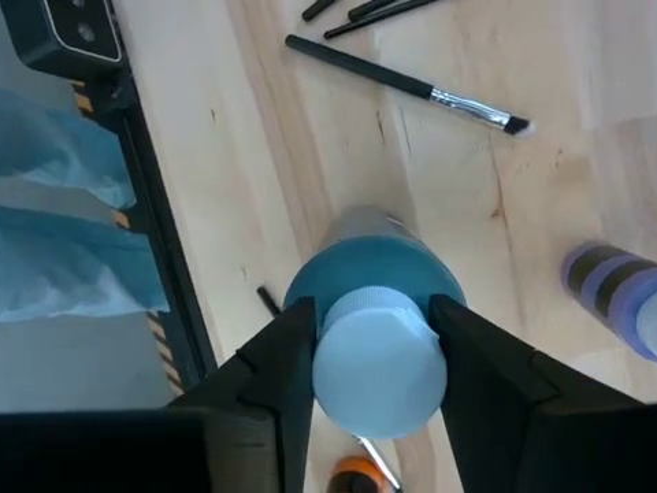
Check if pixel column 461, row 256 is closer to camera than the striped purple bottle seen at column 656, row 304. Nope.
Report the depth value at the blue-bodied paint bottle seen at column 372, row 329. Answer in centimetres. 8.8
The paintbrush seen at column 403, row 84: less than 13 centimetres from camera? Nope.
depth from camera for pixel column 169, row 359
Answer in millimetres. 1287
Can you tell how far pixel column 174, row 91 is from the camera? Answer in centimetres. 25.7
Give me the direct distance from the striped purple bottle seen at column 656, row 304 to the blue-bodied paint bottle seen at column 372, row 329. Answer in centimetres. 11.7
